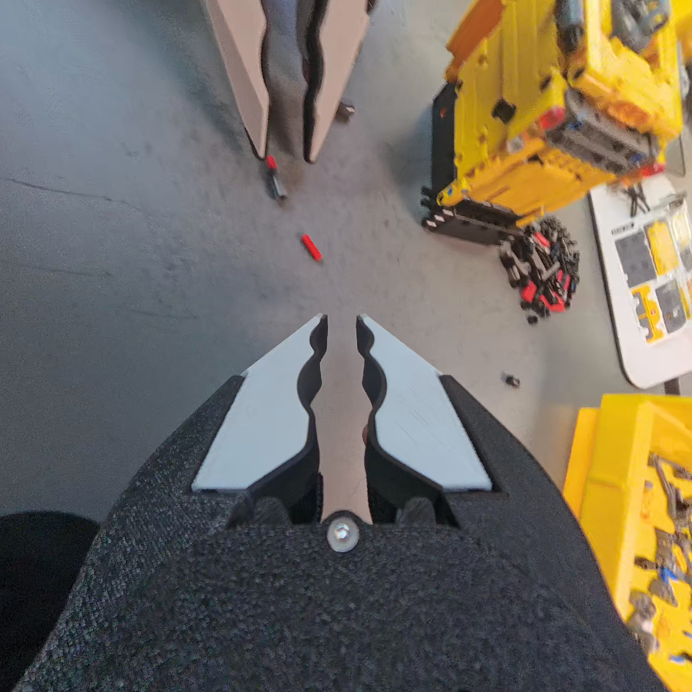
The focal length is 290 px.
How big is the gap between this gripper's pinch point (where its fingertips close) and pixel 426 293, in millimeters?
80

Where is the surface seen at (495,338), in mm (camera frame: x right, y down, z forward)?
(115, -6, 224)

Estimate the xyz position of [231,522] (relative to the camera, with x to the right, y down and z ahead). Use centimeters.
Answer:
(-2.3, 3.5, 5.7)

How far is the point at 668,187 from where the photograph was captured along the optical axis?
334 mm

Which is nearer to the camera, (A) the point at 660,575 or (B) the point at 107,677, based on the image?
(B) the point at 107,677

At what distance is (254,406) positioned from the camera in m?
0.083

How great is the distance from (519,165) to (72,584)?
27.1 cm

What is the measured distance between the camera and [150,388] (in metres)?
0.139

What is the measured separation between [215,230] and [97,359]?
0.084 metres

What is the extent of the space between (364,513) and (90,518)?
0.134 m

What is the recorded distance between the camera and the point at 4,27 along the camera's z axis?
0.129 metres

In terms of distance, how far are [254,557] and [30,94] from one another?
0.212 metres

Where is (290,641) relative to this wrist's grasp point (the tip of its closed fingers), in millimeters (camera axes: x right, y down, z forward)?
(-8, 55, -113)

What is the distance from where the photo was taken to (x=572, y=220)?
10.72 inches

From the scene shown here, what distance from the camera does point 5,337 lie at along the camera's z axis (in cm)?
12.2

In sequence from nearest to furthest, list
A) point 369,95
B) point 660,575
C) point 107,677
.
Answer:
1. point 107,677
2. point 369,95
3. point 660,575

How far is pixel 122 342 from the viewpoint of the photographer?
0.137 metres

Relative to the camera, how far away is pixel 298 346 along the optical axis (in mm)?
109

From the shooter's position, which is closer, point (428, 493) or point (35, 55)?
point (428, 493)

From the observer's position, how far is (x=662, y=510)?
27.3cm

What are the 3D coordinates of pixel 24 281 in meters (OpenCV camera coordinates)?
(-0.139, -0.028, 0.125)

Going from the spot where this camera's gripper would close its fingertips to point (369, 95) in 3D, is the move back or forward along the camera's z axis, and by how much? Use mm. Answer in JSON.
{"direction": "forward", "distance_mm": 47}

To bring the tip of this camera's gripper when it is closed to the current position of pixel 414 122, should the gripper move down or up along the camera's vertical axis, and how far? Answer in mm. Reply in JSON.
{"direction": "up", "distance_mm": 149}

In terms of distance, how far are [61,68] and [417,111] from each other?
206 millimetres

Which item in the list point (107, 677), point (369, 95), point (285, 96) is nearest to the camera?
point (107, 677)

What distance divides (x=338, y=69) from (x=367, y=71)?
0.086m

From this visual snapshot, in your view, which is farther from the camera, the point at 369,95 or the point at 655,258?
the point at 655,258
